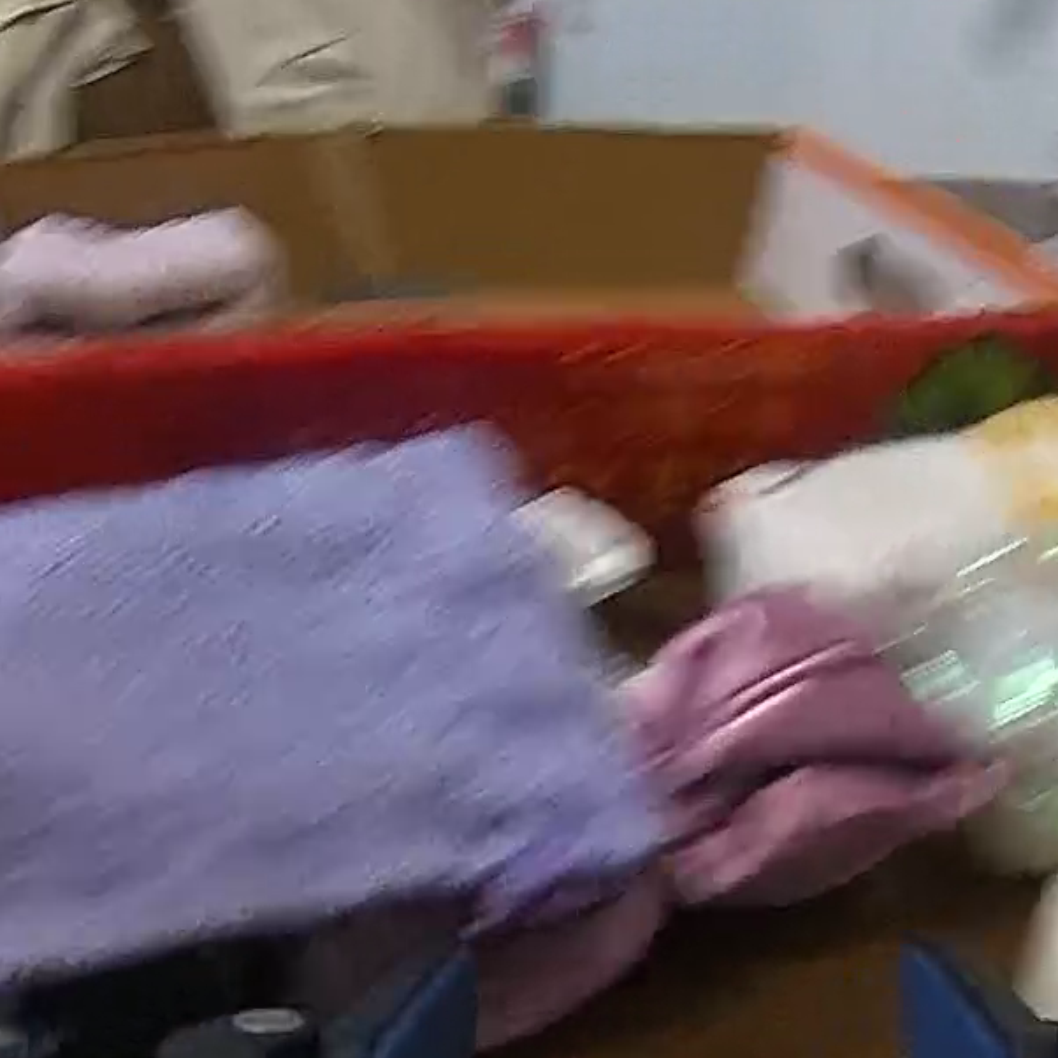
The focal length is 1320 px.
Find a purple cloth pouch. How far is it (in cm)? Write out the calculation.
Position in the image: (795, 765)
Edge pixels: (720, 609), (860, 873)
Size in the image = √((860 − 720)² + (873 − 609)²) = 299 px
True size ≈ 4.9 cm
Depth = focal length × true size / size in the image = 1320 × 4.9 / 299 = 21.6 cm
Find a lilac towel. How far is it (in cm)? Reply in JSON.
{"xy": [111, 724], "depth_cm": 15.3}
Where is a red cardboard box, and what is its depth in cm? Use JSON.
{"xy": [619, 359], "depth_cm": 29.5}
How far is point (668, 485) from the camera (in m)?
0.32
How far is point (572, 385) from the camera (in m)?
0.29
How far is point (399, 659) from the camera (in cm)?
18.0
